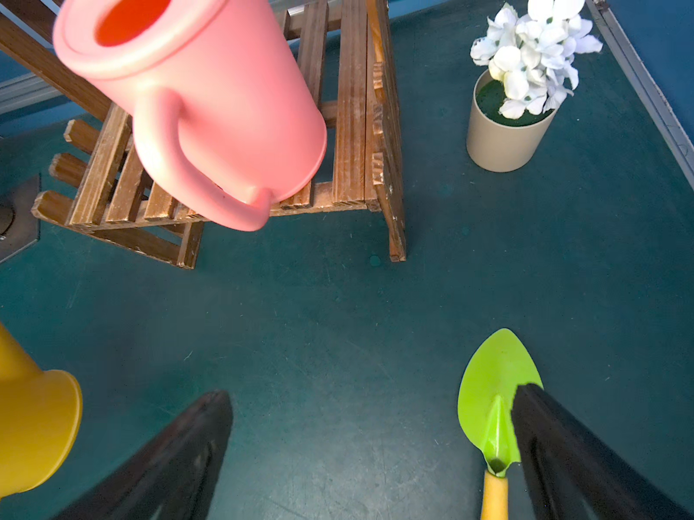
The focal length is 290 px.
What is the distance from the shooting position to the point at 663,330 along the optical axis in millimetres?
267

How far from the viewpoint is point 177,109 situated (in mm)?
130

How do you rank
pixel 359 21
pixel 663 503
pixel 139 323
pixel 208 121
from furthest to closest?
pixel 139 323 > pixel 359 21 > pixel 208 121 > pixel 663 503

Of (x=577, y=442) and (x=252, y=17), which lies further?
(x=252, y=17)

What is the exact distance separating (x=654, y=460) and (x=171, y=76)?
42.3 cm

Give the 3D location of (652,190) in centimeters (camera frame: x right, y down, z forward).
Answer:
(33.1, -7.1, 30.2)

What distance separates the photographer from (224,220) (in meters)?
0.16

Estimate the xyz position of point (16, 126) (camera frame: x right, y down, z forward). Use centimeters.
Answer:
(-67.1, -25.3, 60.4)

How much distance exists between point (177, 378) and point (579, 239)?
486mm

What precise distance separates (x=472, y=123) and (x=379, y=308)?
22.2cm

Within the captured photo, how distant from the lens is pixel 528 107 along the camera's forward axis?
0.25 m

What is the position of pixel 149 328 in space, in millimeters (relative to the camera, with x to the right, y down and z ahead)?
(-261, 84, 399)

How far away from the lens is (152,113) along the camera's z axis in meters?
0.12

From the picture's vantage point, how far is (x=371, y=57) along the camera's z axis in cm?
25.2

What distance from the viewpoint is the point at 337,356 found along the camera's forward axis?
0.33 meters

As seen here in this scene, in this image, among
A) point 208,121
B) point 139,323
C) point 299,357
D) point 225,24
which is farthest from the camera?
point 139,323

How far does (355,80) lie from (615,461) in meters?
0.27

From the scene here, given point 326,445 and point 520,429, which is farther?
point 326,445

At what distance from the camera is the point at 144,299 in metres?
0.41

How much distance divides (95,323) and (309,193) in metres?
0.40

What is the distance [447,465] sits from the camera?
277mm

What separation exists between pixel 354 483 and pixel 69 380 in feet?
0.90

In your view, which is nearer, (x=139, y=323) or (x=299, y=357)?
(x=299, y=357)
